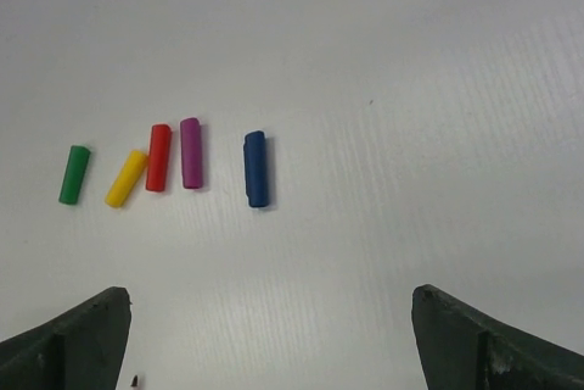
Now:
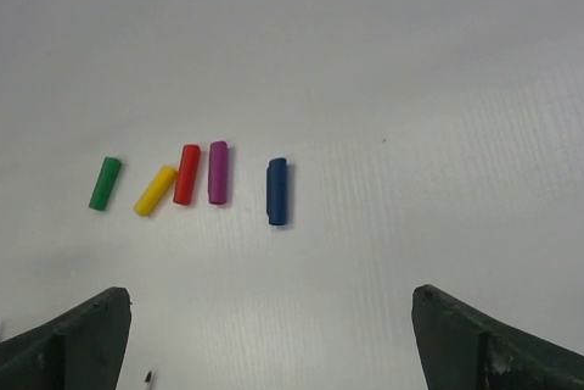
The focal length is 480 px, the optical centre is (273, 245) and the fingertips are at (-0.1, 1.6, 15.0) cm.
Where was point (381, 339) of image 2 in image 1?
[380, 326]
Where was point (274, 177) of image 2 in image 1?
[251, 153]
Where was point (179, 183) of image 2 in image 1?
[151, 168]
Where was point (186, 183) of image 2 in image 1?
[158, 167]
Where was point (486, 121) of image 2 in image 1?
[486, 69]
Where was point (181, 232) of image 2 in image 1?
[158, 221]
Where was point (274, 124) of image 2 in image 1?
[249, 94]
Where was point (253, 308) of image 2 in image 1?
[240, 300]
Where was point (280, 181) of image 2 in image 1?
[259, 157]
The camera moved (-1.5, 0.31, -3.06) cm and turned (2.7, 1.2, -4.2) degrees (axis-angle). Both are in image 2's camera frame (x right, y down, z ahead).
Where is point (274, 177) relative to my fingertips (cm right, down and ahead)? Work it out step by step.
Same point in image 1: (251, 153)
Lens distortion: small
Corrected for the turn = (251, 153) rotated by (-2.7, -1.2, 4.2) degrees = (247, 174)
Shift in x = 247 − 274 = -27 px
Pixels from centre = 247 − 273 = -26 px
Depth = (focal length × move right − pixels from centre × move ahead) ÷ shift = (480 × (-1.5) − (-26) × (-3.06)) ÷ (-27) = (-720 − 79.56) ÷ (-27) = -799.56 ÷ (-27) = 29.6 cm
Right of the camera = (x − centre x) × depth ÷ focal length = (274 − 273) × 29.6 ÷ 480 = 0.1 cm
Down from the camera = (y − centre y) × depth ÷ focal length = (177 − 245) × 29.6 ÷ 480 = -4.2 cm
From the fingertips = (right, down, depth) − fingertips = (0.1, -4.2, 29.6) − (-0.1, 1.6, 15.0) = (0.2, -5.8, 14.6) cm
Between the fingers? no
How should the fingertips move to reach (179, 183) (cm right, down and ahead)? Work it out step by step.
Same point in image 1: (151, 168)
Lens distortion: small
Corrected for the turn = (151, 168) rotated by (-2.7, -1.2, 4.2) degrees = (146, 182)
Shift in x = 146 − 179 = -33 px
Pixels from centre = 146 − 273 = -127 px
Depth = (focal length × move right − pixels from centre × move ahead) ÷ shift = (480 × (-1.5) − (-127) × (-3.06)) ÷ (-33) = (-720 − 388.62) ÷ (-33) = -1108.62 ÷ (-33) = 33.6 cm
Right of the camera = (x − centre x) × depth ÷ focal length = (179 − 273) × 33.6 ÷ 480 = -6.6 cm
Down from the camera = (y − centre y) × depth ÷ focal length = (183 − 245) × 33.6 ÷ 480 = -4.3 cm
From the fingertips = (right, down, depth) − fingertips = (-6.6, -4.3, 33.6) − (-0.1, 1.6, 15.0) = (-6.5, -5.9, 18.6) cm
Between the fingers? no
